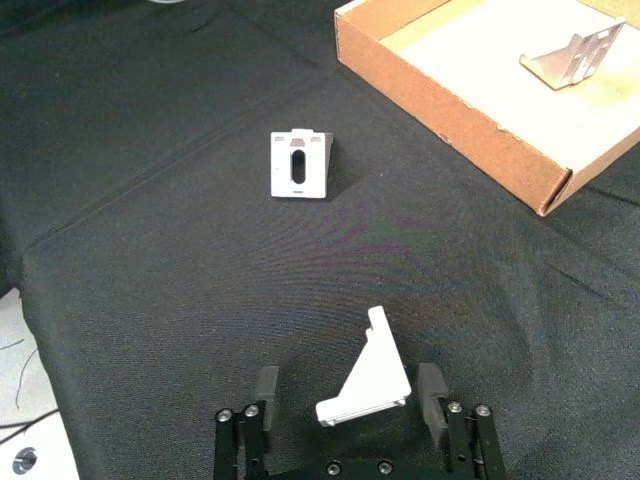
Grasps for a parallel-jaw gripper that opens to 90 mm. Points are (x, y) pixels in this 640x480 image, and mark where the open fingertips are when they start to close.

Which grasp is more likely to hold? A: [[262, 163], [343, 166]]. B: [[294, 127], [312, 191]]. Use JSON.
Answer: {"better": "A", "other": "slips"}

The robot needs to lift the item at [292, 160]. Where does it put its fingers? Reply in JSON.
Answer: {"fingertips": [[258, 175], [343, 173]]}

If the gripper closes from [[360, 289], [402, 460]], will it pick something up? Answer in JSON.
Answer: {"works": true}

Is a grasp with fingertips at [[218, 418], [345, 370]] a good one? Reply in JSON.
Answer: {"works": false, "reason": "finger_hits_object"}

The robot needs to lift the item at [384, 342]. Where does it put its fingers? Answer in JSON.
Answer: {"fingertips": [[321, 374], [424, 369]]}

